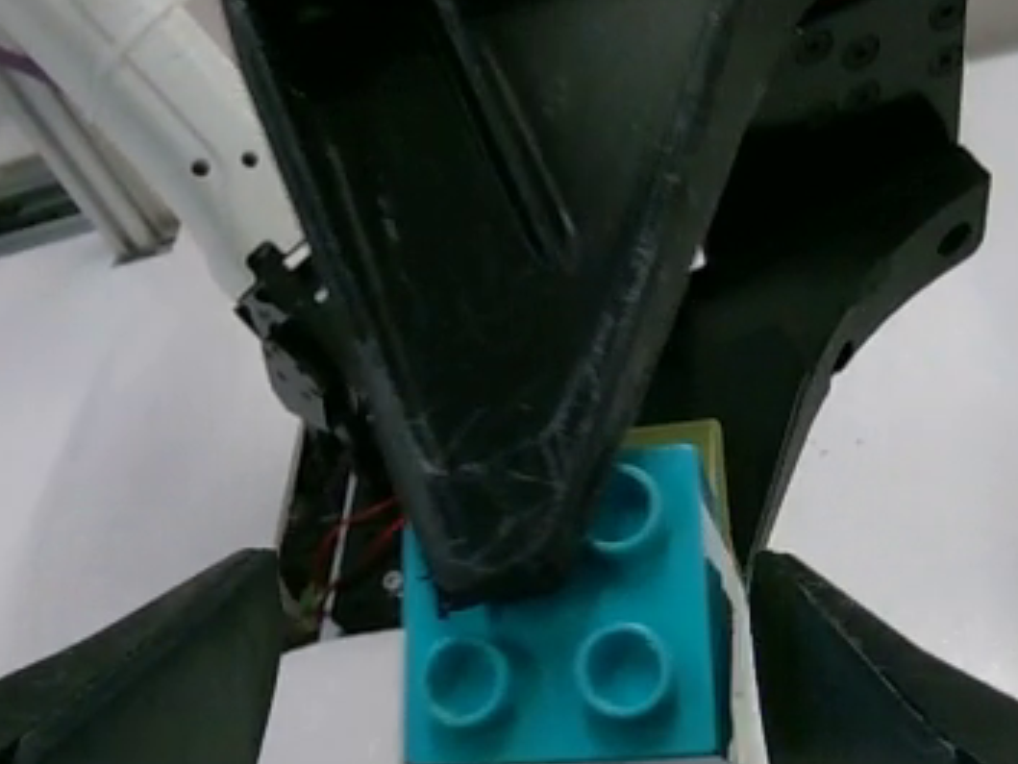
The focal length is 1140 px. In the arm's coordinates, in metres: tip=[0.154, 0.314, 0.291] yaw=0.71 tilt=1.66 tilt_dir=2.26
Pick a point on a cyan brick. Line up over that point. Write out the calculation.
Cyan brick: pixel (569, 627)
Where the gripper would land: (511, 575)
Error right in the image ≈ 0.015 m
Error up in the image ≈ -0.027 m
Image right, in the arm's axes = (cos(yaw), sin(yaw)) = (cos(0.71), sin(0.71)) = (0.758, 0.652)
Image up, in the arm's axes = (-sin(yaw), cos(yaw)) = (-0.652, 0.758)
Move = error right × image right + error up × image up = 0.015 × (0.758, 0.652) + (-0.027) × (-0.652, 0.758) = (0.029, -0.011) m
Target = tip + move = (0.154, 0.314) + (0.029, -0.011) = (0.183, 0.303) m
Distance to move = √(0.029² + (-0.011)²) = 0.031 m
Lined up already (within 0.02 m)? 0.031 ≥ 0.02, so no
